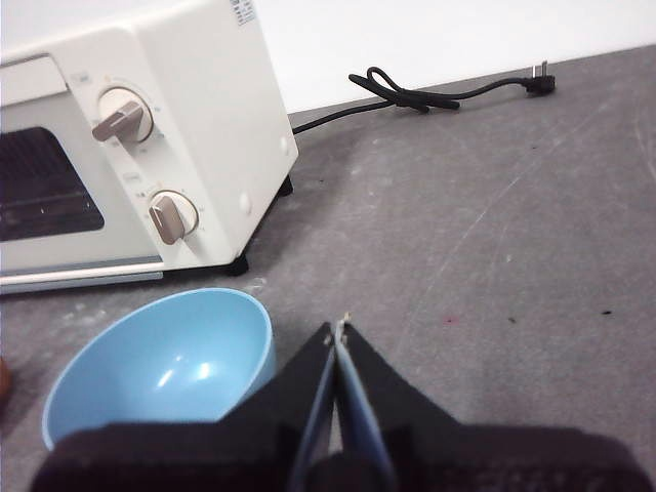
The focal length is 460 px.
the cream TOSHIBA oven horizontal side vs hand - Left.
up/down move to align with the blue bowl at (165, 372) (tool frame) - Down 4.4 inches.
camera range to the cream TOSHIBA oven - 12.5 inches.
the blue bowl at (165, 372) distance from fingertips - 8.0 inches.
